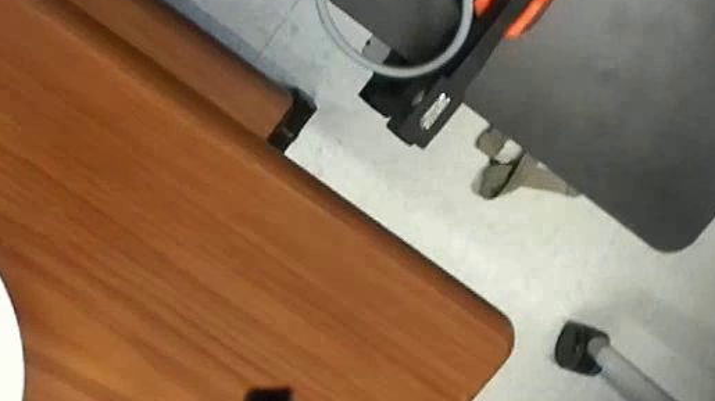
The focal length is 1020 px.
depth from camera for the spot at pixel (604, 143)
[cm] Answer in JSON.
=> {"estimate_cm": 54.4}
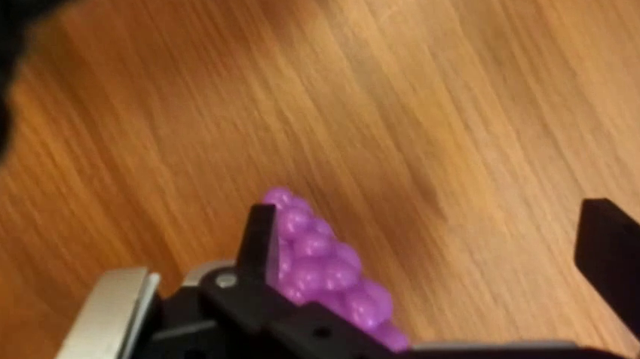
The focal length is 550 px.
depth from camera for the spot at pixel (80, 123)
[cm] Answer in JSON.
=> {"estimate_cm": 20.9}
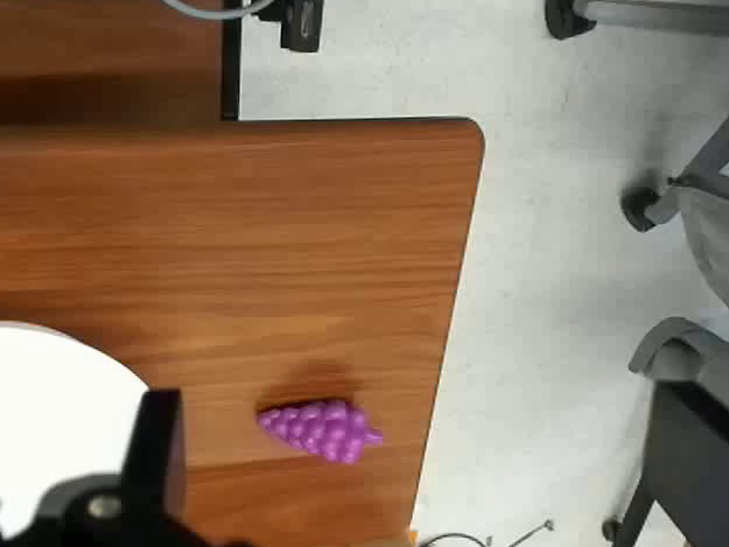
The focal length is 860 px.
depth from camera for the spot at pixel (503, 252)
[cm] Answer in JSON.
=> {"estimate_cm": 155.7}
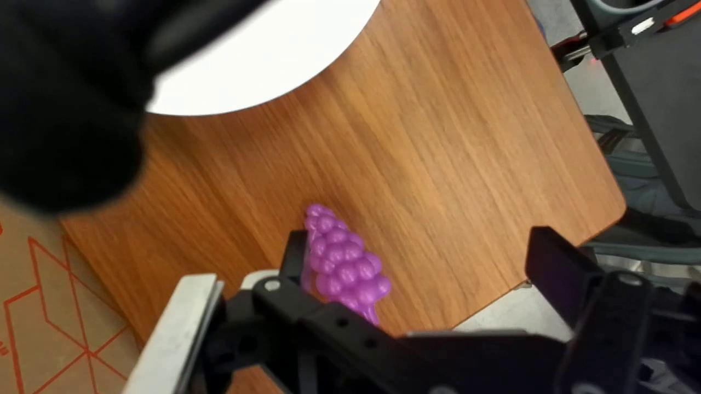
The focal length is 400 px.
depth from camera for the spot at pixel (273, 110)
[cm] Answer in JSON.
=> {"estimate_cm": 26.3}
